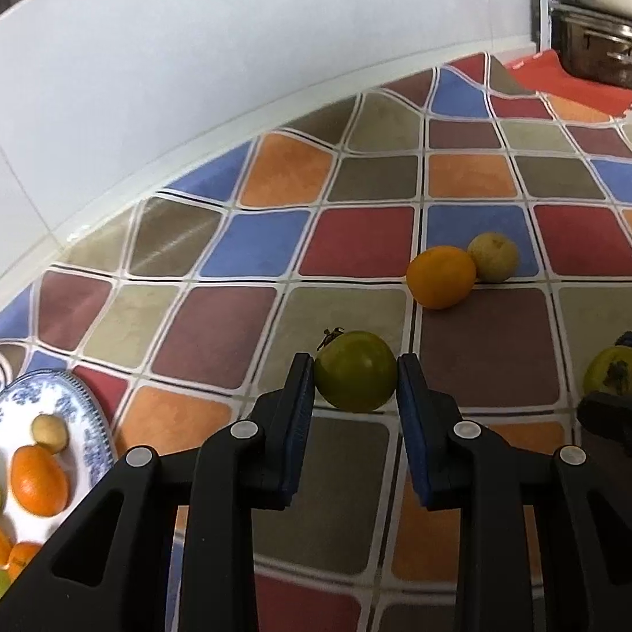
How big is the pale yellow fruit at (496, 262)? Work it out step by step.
Real span: about 2.7 cm
Edges: (485, 232), (504, 281)
Span in the image = sqrt((504 - 485)^2 + (281 - 232)^2) = 53 px
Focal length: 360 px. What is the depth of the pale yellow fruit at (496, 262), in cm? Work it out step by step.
Distance from the camera = focal length * real span / span in the image = 360 * 2.7 / 53 = 18.3 cm
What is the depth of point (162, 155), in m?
0.25
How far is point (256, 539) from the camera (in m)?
0.11
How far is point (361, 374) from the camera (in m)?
0.11
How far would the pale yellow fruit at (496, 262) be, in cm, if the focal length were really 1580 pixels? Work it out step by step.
Distance from the camera = focal length * real span / span in the image = 1580 * 2.7 / 53 = 80.5 cm
